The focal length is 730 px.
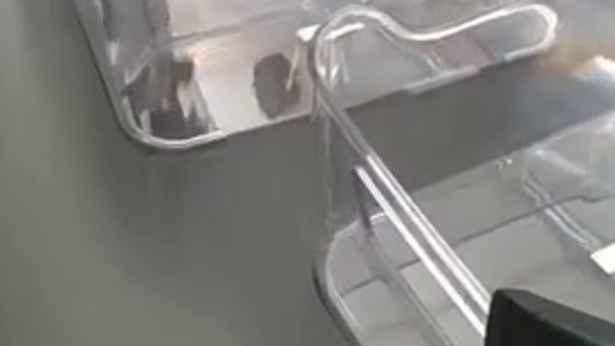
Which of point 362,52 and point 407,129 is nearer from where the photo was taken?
point 362,52

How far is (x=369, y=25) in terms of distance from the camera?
0.240m

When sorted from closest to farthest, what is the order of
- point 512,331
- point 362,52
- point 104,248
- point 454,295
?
point 512,331 < point 454,295 < point 362,52 < point 104,248

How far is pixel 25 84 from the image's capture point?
35.0cm

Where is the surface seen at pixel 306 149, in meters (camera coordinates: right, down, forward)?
(-0.002, -0.011, 0.337)

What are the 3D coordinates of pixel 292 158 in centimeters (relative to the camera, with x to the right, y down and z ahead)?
(-0.8, -0.6, 33.2)

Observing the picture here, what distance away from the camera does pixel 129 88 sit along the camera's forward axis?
35.1 cm

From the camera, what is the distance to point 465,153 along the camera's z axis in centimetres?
34.6

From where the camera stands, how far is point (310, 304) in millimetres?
286

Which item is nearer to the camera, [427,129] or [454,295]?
[454,295]

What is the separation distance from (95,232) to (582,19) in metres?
0.276

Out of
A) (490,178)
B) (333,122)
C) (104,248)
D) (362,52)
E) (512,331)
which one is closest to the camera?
(512,331)

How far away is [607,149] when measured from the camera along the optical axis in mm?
356

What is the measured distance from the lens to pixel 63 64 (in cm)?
36.0

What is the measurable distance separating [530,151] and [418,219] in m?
0.185

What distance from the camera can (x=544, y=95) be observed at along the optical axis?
0.378m

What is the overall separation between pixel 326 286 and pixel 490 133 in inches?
4.65

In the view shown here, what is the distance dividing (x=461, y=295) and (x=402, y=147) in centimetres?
17.4

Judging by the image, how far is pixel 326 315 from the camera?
0.931 ft

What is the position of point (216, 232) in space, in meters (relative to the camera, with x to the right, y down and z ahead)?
(-0.038, 0.025, 0.303)

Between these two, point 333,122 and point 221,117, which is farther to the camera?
point 221,117

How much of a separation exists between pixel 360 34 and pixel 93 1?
0.666 feet

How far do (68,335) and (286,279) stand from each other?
0.088 m
